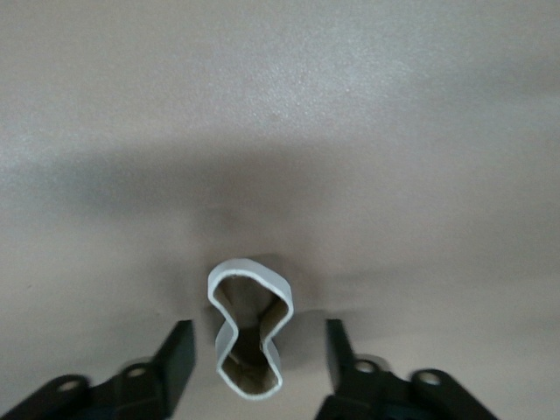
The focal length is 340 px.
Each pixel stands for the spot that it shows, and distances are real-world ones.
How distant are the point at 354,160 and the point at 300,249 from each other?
4.6cm

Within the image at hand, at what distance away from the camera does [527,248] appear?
15.7 centimetres

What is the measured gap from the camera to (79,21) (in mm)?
127

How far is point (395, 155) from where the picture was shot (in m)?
0.144

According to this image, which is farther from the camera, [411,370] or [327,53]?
[411,370]

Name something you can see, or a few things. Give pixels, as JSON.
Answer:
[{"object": "white-and-tan wavy ring", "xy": [249, 336]}]

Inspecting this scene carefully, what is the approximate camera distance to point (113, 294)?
0.507ft

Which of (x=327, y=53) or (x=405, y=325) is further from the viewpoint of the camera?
(x=405, y=325)

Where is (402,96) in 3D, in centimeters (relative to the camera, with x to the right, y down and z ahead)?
(4.9, -4.7, 13.8)

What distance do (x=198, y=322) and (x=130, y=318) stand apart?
0.103 feet

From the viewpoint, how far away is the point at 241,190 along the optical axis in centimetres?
14.6

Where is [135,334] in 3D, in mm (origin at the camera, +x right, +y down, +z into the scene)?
(-70, 59, 160)

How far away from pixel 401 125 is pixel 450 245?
0.060 metres

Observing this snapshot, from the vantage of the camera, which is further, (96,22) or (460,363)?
(460,363)

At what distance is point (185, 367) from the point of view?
5.54 inches

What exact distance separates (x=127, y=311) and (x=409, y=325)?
0.134 m

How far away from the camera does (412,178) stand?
5.77 inches

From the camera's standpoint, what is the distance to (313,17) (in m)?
0.129
